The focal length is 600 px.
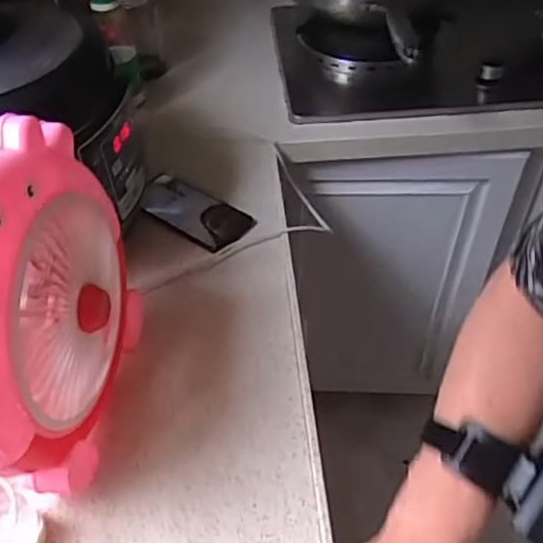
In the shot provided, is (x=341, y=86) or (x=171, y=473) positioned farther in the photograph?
(x=341, y=86)

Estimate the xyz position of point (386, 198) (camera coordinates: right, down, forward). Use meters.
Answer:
(0.190, -0.125, 1.039)

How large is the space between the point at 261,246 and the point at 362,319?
0.569m

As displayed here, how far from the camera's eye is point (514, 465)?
0.426 m

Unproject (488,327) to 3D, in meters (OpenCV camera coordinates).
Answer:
(0.143, 0.035, 0.430)

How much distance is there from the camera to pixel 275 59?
1.091 metres

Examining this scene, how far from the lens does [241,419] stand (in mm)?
580

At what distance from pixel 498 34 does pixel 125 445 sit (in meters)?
0.995

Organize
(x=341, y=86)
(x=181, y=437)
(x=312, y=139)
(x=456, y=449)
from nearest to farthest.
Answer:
(x=456, y=449) < (x=181, y=437) < (x=312, y=139) < (x=341, y=86)

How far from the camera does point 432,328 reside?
1262 millimetres

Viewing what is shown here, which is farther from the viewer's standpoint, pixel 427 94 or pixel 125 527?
pixel 427 94

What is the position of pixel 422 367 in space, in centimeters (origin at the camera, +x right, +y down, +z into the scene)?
(30.9, 19.5, 133.6)

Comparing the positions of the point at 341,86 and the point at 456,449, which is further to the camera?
the point at 341,86

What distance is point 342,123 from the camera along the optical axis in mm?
943

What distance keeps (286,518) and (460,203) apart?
2.243 feet

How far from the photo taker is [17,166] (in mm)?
402

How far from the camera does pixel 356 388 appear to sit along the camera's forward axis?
142.8cm

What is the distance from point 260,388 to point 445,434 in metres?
0.212

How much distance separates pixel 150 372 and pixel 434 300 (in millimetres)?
744

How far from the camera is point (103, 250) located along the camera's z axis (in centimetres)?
52.4

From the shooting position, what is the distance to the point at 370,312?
125.0 cm

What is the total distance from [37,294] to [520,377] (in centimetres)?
33.8

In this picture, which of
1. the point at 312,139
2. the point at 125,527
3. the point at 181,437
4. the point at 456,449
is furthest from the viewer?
the point at 312,139
